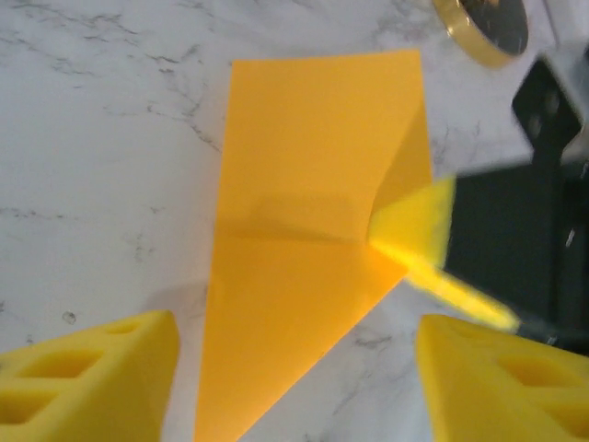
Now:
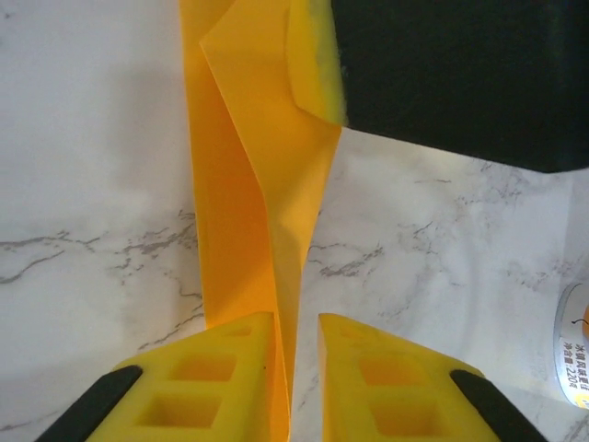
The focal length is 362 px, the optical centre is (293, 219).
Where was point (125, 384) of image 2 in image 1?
on the gripper
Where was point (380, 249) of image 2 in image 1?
[390, 337]
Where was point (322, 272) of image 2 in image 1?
[356, 341]
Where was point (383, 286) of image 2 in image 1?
[389, 360]
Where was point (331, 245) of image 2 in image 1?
[363, 328]
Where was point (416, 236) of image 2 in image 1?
[413, 335]
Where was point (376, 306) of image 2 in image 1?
[383, 371]
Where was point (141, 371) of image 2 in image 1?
on the gripper
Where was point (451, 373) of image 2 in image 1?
on the gripper
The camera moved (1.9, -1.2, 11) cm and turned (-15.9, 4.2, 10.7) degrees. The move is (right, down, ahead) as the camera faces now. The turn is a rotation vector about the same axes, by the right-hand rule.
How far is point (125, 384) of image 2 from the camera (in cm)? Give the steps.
In image 1: it moves with the camera, so can't triangulate
Estimated depth ≈ 5.8 cm
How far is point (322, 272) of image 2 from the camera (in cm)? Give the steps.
In image 1: (356, 341)
Lens distortion: small
With the camera's turn undone = (356, 341) rotated by (15.9, -4.2, -10.7) degrees = (338, 226)
Parallax in y = 226 - 272 = -46 px
Pixels from centre = 226 - 219 = 7 px
Depth = (focal length × move down - pixels from centre × move ahead) / parallax = (362 × (-1.2) - 7 × 11) / (-46) = (-434.4 - 77) / (-46) = -511.4 / (-46) = 11.1 cm
